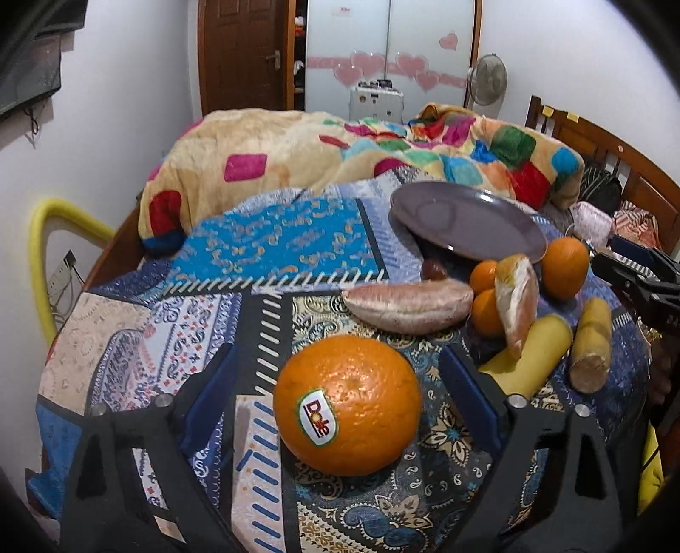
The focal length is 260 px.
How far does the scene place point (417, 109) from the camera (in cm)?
175.7

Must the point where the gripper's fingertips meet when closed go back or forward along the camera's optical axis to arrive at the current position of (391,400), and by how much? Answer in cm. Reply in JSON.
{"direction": "back", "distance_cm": 4.3}

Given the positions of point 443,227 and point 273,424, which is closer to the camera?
point 273,424

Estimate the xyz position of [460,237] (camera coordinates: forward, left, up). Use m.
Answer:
(0.253, -0.126, 0.038)

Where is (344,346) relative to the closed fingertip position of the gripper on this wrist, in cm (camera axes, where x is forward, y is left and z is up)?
(-2.4, -0.2, 0.4)

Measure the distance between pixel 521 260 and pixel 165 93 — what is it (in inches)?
91.88

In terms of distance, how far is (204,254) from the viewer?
23.4 centimetres

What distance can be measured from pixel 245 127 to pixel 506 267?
68.4cm

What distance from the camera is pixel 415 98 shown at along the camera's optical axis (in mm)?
1689

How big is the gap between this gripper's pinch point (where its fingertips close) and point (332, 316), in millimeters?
51

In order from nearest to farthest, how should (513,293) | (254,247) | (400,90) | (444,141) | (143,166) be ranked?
(513,293)
(254,247)
(444,141)
(143,166)
(400,90)

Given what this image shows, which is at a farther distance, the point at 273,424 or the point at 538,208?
the point at 538,208

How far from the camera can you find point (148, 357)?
0.145 metres

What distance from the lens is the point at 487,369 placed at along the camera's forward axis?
11.7 centimetres

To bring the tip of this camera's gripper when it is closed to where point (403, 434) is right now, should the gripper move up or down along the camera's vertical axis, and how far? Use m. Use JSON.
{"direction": "down", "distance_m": 0.026}

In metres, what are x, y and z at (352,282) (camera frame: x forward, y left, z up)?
(0.208, -0.010, -0.006)

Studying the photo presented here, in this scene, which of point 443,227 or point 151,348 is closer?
point 151,348

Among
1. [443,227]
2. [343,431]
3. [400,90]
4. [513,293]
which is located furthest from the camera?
[400,90]

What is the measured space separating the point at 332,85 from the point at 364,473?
6.976ft

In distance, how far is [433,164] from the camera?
1.779 feet

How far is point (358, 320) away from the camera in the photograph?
17.9cm

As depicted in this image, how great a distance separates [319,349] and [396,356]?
0.108 feet

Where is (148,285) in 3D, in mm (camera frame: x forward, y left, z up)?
(378, 348, -20)

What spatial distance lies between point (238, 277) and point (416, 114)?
2.157m

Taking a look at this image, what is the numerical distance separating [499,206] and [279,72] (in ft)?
8.139

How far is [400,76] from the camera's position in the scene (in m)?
1.570

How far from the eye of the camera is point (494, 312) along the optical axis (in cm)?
14.9
